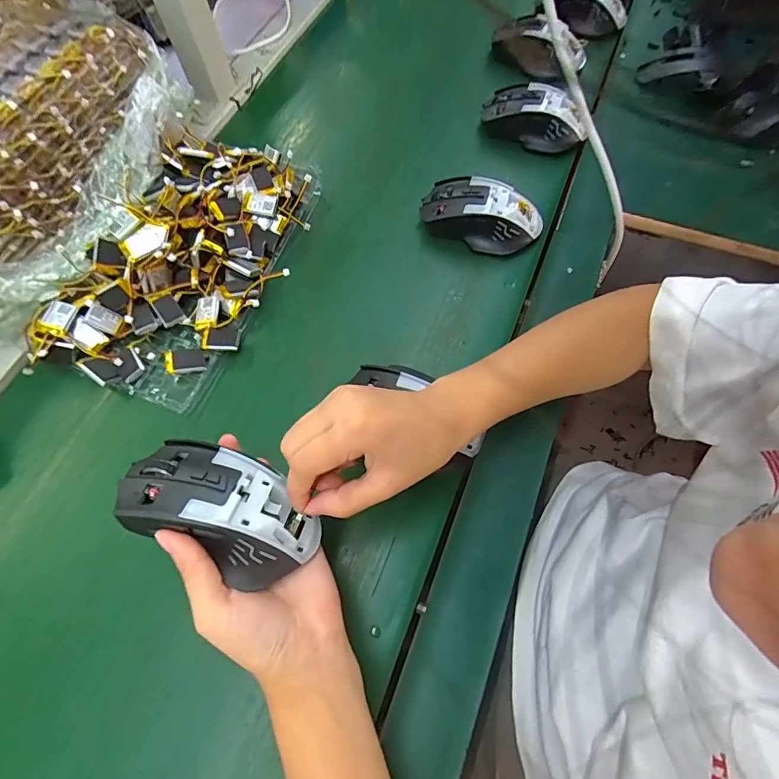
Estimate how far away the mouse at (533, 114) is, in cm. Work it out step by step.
Edges: (483, 104), (587, 138)
Actual size ≈ 11.5 cm
Apparent size = √((587 − 483)² + (138 − 104)²) = 109 px
Focal length ≈ 450 px
Depth = focal length × actual size / apparent size = 450 × 11.5 / 109 = 47.5 cm
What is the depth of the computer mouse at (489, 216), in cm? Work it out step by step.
Edges: (430, 190), (538, 237)
Actual size ≈ 11.2 cm
Apparent size = √((538 − 430)² + (237 − 190)²) = 118 px
Depth = focal length × actual size / apparent size = 450 × 11.2 / 118 = 42.7 cm
